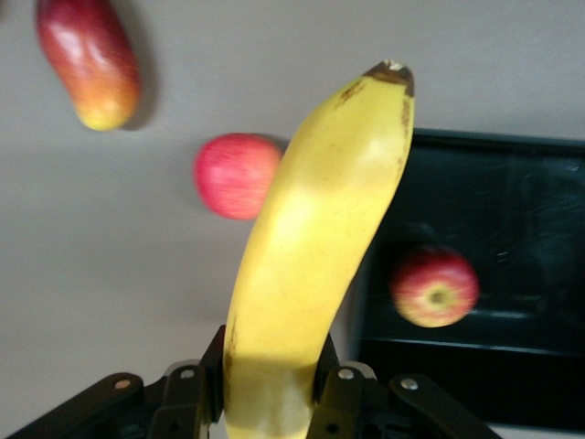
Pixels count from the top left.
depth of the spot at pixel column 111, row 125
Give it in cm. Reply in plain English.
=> Roughly 31.0 centimeters.
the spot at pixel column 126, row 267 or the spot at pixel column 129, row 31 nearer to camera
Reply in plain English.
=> The spot at pixel column 129, row 31.
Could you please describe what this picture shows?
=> A black gripper is holding a yellow banana above a pale surface, with a reddish mango-like fruit and a red apple lying on the surface and another red apple in a black tray.
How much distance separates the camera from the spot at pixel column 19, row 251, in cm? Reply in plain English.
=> Its depth is about 38.9 centimeters.
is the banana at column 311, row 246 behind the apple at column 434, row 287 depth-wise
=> no
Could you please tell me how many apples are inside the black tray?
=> There is one apple in the black tray.
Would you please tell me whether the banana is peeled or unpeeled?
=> It is unpeeled.
